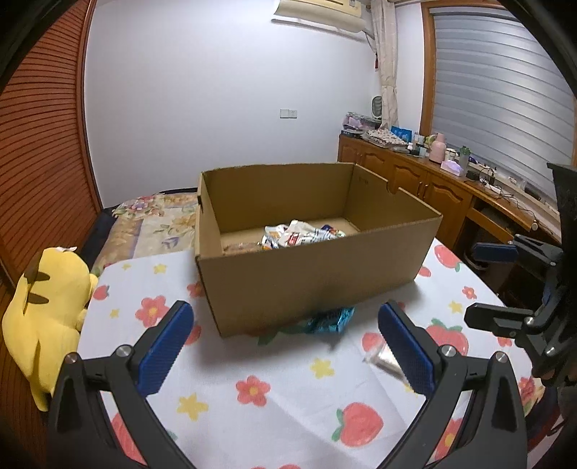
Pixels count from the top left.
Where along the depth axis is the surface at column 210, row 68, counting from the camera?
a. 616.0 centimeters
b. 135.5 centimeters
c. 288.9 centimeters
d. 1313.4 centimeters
b
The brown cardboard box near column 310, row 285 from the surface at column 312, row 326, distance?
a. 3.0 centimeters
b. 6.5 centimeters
b
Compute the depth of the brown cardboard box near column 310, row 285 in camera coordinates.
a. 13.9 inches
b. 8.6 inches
b
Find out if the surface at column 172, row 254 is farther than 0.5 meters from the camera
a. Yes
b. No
b
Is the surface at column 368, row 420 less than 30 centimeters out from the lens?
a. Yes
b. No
a
